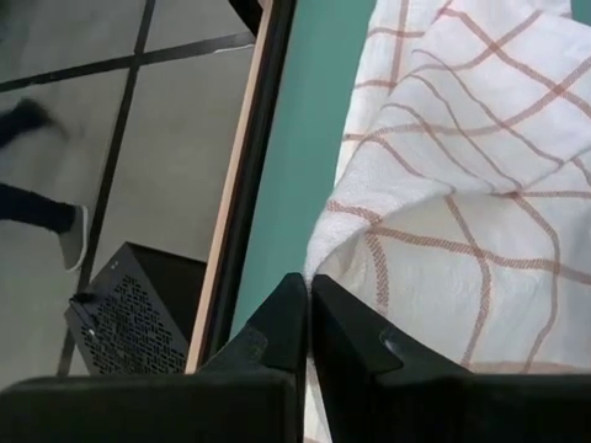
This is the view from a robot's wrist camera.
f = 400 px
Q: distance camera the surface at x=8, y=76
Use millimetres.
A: 2721 mm.
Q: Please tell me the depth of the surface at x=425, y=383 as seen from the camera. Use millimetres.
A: Looks like 44 mm.
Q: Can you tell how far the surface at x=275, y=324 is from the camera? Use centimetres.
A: Looks like 7.5 cm.
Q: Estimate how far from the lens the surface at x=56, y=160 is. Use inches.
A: Looks like 87.3 in.
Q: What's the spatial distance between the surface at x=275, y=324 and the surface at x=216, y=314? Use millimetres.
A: About 350 mm apart.
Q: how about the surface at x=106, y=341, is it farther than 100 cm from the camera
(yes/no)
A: No.
